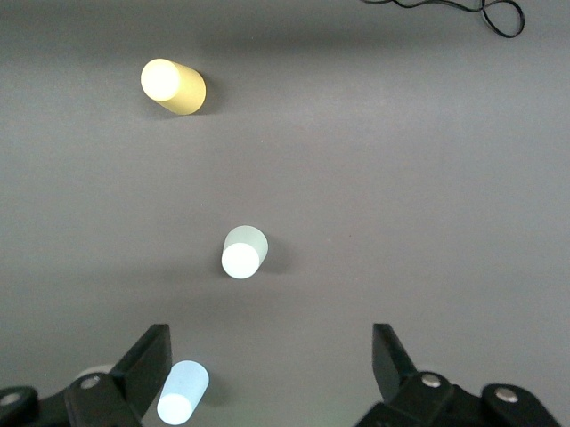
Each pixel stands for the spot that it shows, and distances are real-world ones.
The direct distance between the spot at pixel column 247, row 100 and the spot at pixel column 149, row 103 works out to 16 cm.
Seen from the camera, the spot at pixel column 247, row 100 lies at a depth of 56 cm.
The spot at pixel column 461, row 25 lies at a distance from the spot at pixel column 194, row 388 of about 75 cm.
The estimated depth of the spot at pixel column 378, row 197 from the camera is 59 cm.
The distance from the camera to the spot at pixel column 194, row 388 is 59 cm.
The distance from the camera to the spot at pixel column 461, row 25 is 55 cm.
